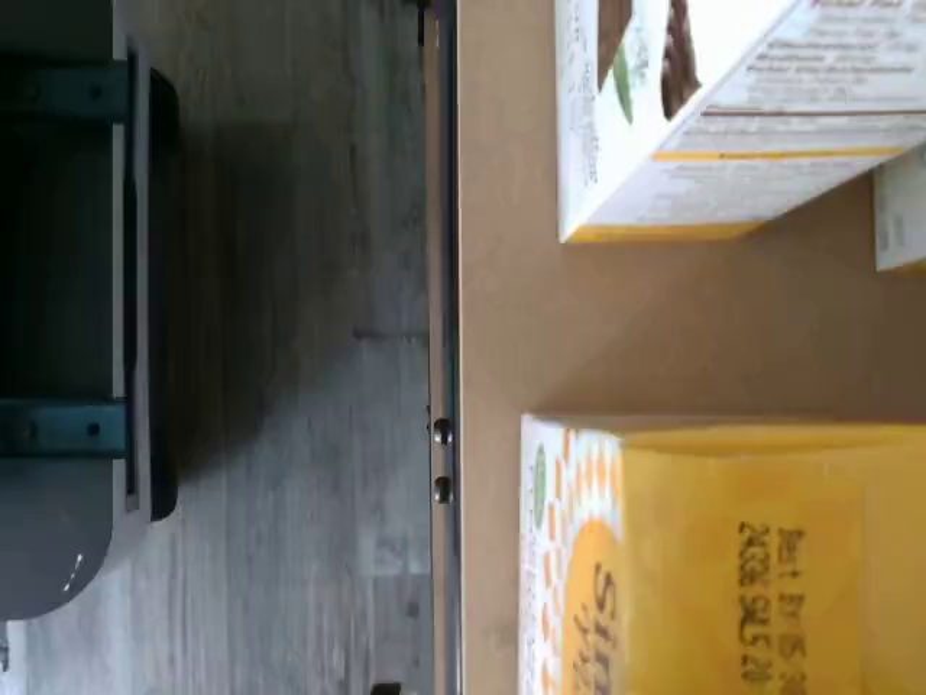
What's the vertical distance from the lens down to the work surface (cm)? Roughly 25.3 cm
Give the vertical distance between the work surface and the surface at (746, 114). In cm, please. Roughly 11.7 cm
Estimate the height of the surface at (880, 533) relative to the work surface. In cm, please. Roughly 13.3 cm
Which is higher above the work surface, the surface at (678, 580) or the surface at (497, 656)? The surface at (678, 580)
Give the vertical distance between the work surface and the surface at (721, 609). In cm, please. Roughly 13.5 cm
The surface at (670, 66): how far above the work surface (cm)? Roughly 11.7 cm
